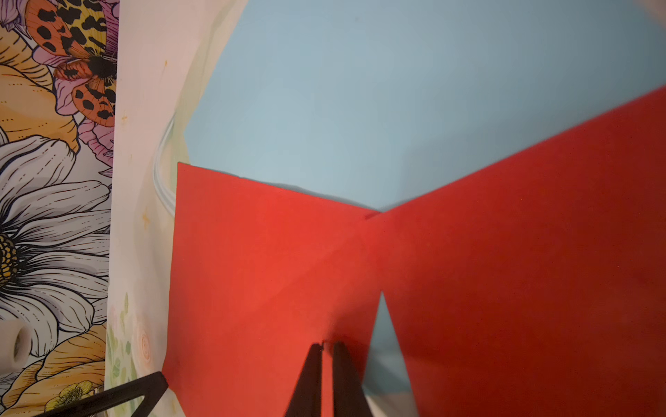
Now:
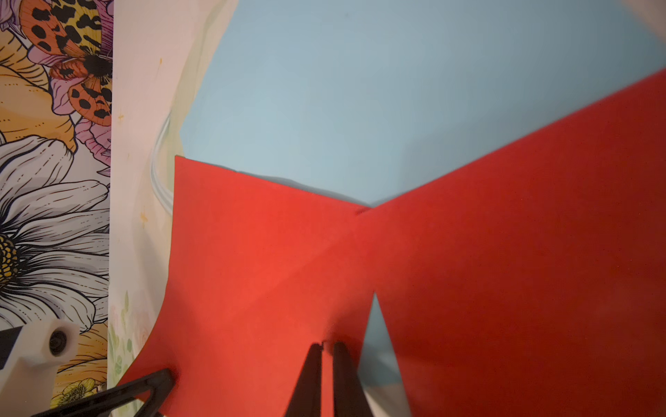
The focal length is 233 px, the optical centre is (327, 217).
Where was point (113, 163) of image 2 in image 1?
[116, 164]
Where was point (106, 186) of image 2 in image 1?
[108, 186]
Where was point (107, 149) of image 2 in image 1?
[110, 150]
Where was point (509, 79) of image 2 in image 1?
[524, 84]
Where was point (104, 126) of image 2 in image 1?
[107, 127]
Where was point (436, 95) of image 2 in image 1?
[448, 99]
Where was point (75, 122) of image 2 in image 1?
[78, 122]
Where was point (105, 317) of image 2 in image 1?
[104, 318]
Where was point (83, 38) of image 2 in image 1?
[88, 39]
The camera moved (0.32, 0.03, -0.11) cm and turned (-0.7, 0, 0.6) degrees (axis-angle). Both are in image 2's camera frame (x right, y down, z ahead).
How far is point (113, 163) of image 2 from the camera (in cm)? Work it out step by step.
Same point in image 1: (116, 164)
Lens distortion: small
With the camera's turn undone = (116, 164) rotated by (0.7, 0, -0.6) degrees = (115, 163)
Shift in x = 115 − 113 = 2 px, too small to triangulate
Depth ≈ 32.5 cm
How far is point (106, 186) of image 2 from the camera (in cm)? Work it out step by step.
Same point in image 1: (108, 186)
Lens distortion: small
With the camera's turn undone = (108, 186) rotated by (0.7, 0, -0.6) degrees = (107, 185)
Shift in x = 107 − 106 = 1 px, too small to triangulate
Depth ≈ 38.0 cm
